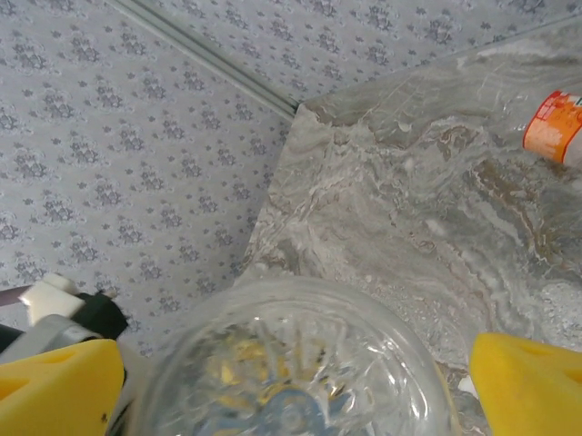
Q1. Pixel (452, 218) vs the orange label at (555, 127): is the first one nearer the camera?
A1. no

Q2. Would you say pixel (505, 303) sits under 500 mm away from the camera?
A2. yes

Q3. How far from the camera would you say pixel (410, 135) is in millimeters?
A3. approximately 522 mm

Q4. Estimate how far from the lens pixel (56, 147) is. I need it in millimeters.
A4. approximately 626 mm

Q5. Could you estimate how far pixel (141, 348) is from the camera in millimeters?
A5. approximately 735 mm

